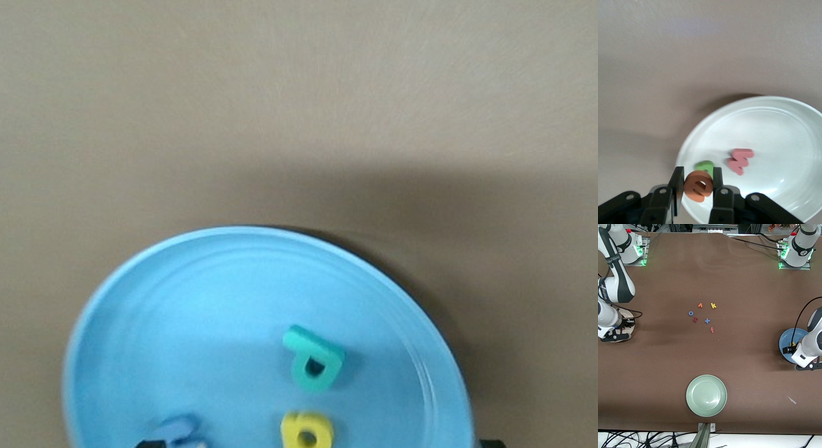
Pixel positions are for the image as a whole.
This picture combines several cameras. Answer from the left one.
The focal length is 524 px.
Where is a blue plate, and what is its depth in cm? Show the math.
Location: (126, 331)
Endpoints: (63, 399), (468, 399)
Apparent size = 468 − 63 = 405 px
Physical size ≈ 19.6 cm
Distance = focal length × physical size ÷ apparent size = 524 × 19.6 ÷ 405 = 25.4 cm
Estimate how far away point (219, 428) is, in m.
0.275
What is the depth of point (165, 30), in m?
0.236
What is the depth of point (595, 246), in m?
0.234
